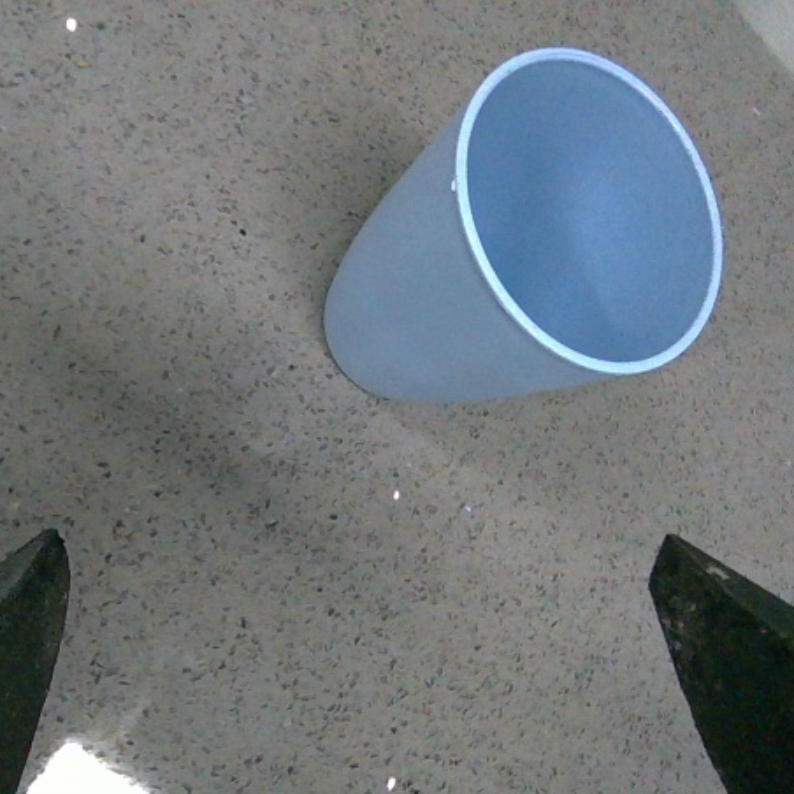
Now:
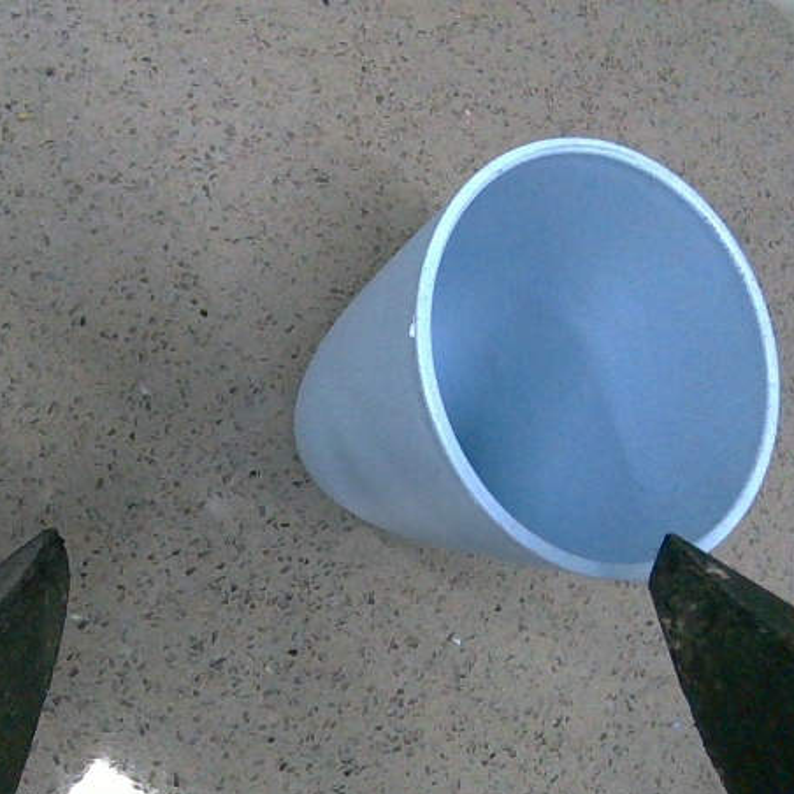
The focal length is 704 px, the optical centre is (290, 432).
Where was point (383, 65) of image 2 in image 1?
[379, 22]
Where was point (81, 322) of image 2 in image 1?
[141, 239]
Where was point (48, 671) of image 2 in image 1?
on the gripper
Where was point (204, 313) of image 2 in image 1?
[243, 232]
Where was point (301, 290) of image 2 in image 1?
[322, 213]
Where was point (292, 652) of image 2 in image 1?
[333, 517]
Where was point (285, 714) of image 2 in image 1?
[329, 568]
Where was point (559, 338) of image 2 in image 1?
[547, 232]
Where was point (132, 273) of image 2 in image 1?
[181, 198]
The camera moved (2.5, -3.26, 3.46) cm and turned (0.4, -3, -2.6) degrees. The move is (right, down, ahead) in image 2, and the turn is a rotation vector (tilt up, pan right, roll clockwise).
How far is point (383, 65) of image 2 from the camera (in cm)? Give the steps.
Match in image 1: (379, 22)
Lens distortion: small
With the camera's turn undone = (379, 22) rotated by (-0.4, 3, 2.6) degrees = (435, 30)
Shift in x = 435 − 383 = 52 px
Pixels from centre = 435 − 290 = 145 px
Depth = (focal length × move right − pixels from centre × move ahead) / shift = (704 × 2.5 − 145 × 3.46) / 52 = (1760 − 501.7) / 52 = 1258.3 / 52 = 24.2 cm
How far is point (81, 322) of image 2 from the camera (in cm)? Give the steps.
Match in image 1: (141, 239)
Lens distortion: small
With the camera's turn undone = (141, 239) rotated by (-0.4, 3, 2.6) degrees = (188, 240)
Shift in x = 188 − 81 = 107 px
Pixels from centre = 188 − 290 = -102 px
Depth = (focal length × move right − pixels from centre × move ahead) / shift = (704 × 2.5 − (-102) × 3.46) / 107 = (1760 − (-352.92)) / 107 = 2112.92 / 107 = 19.7 cm
